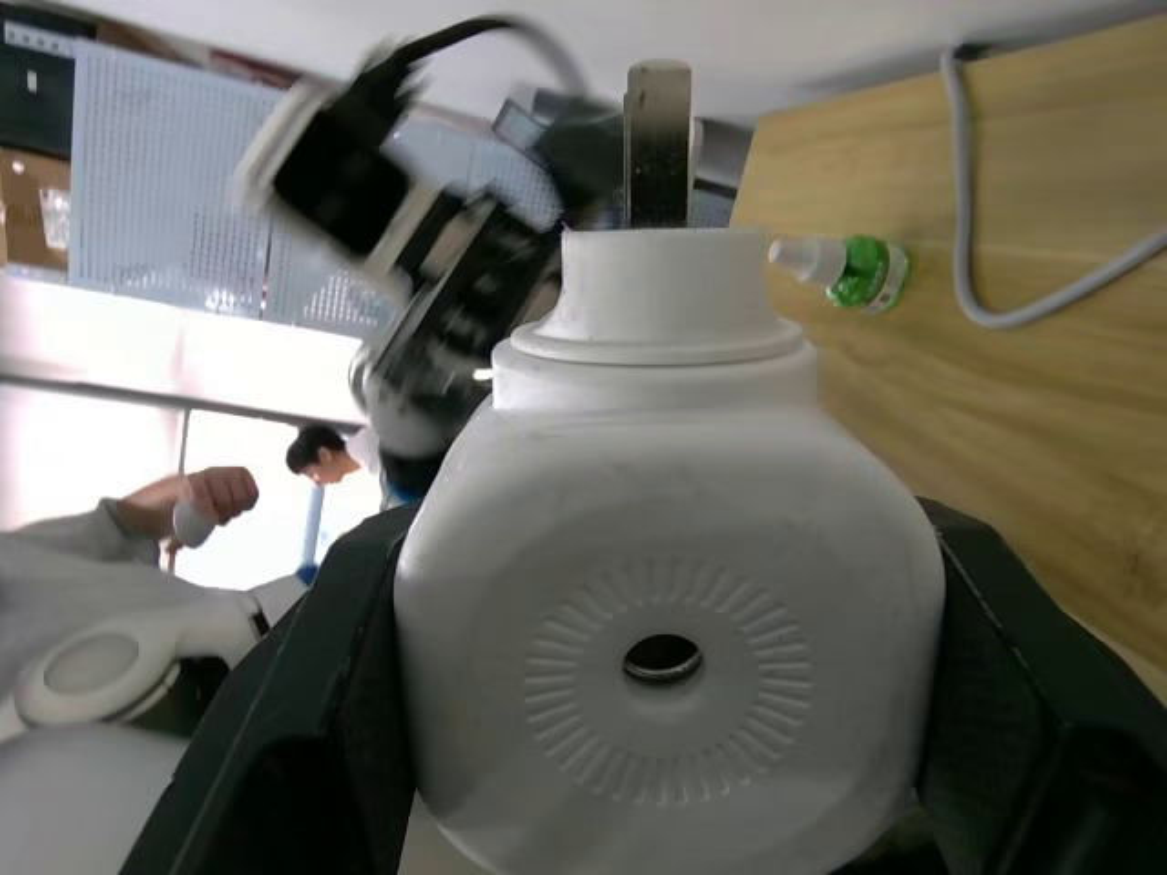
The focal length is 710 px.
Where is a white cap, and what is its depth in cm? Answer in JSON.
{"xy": [815, 259], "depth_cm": 44.3}
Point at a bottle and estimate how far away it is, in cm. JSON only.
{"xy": [861, 272], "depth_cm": 44.8}
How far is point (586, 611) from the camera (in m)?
0.071
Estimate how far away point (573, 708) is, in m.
0.074
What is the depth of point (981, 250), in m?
0.394
